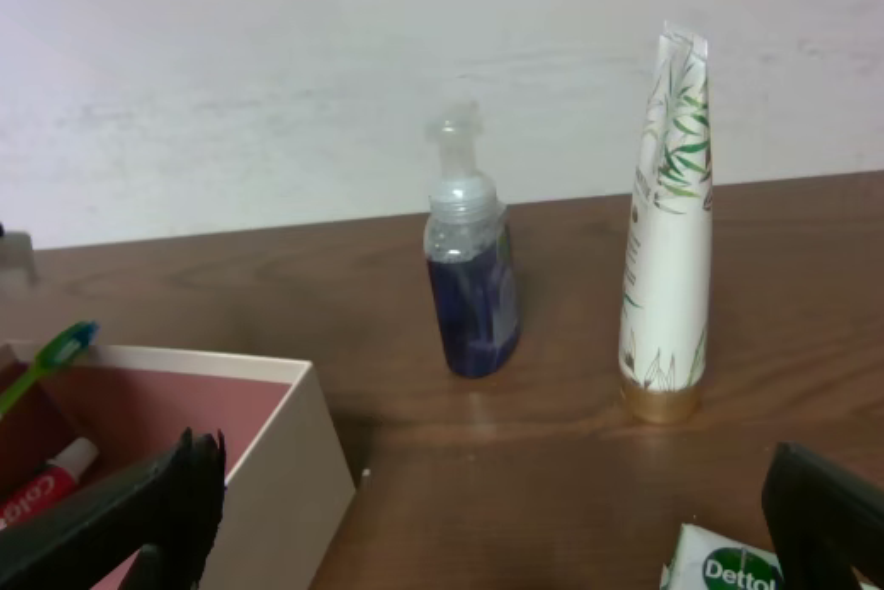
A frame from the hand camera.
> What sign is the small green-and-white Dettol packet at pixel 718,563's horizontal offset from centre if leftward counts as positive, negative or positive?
negative
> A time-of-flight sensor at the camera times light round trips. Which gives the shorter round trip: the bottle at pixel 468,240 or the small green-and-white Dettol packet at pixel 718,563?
the small green-and-white Dettol packet
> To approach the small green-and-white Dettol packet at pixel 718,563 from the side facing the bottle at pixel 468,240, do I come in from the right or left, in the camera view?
left
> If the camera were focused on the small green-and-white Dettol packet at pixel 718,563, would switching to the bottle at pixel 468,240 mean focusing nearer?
no
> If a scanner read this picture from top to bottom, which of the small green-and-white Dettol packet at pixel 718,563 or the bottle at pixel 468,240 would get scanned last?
the small green-and-white Dettol packet
